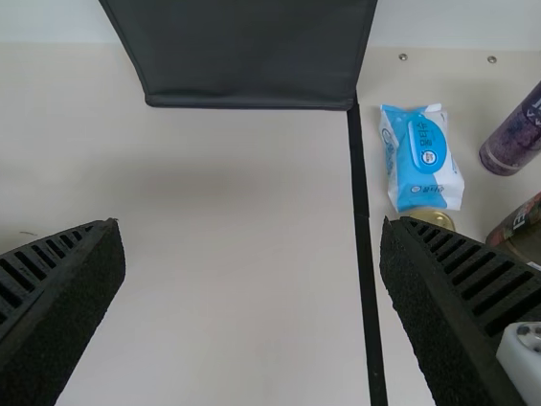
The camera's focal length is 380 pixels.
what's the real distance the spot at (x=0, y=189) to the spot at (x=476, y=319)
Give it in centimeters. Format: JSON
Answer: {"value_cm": 57.5}
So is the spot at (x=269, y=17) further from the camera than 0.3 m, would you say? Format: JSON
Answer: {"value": true}
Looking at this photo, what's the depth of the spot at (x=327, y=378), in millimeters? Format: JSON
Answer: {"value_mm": 393}
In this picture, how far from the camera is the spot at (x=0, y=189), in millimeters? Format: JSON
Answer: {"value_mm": 491}
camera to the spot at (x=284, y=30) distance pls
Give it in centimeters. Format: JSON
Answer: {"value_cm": 42.6}
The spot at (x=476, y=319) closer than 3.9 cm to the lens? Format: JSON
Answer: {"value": false}
